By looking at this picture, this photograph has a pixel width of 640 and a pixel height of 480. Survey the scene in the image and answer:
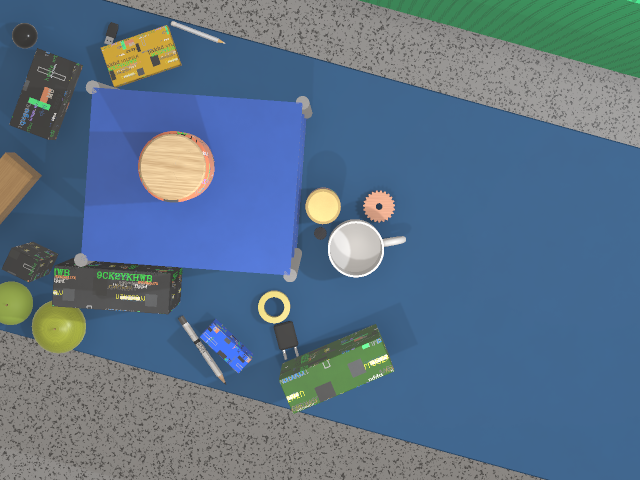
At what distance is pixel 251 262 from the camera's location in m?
2.26

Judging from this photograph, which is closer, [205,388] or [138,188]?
[138,188]

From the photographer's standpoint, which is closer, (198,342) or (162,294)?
(162,294)

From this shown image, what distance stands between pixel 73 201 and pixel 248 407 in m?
1.02

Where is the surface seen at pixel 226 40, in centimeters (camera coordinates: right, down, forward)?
(-14.7, -31.3, 276.8)

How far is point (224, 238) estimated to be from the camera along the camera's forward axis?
2.26m

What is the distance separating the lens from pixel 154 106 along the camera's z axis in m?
2.25

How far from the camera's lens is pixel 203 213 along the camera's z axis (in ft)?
7.42

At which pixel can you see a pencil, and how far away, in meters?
(201, 348), 2.781 meters

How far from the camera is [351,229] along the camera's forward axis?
2.78 metres

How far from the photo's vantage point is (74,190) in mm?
2780

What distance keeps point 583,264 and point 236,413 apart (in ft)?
3.69

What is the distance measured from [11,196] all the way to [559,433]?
3.068 feet

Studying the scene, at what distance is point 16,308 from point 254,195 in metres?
0.63

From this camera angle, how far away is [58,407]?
145.10 inches

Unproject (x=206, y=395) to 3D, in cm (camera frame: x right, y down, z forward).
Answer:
(-23.7, 32.5, 368.4)

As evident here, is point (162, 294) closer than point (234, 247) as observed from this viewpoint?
No

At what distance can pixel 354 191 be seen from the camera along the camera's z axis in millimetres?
2779
